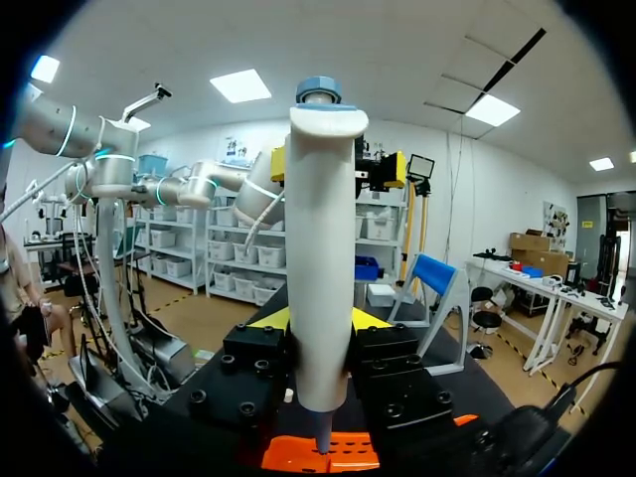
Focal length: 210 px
The camera sees the point at x=374, y=65 at a depth of one hundred forty-eight centimetres.
Comparing how far the point at x=381, y=63 and the point at x=173, y=311 are from the camera, the farther is the point at x=173, y=311.
The point at x=397, y=104 appears at a camera distance of two hundred fourteen centimetres.
From the lens, the point at x=488, y=201 is about two hundred forty-six centimetres away.
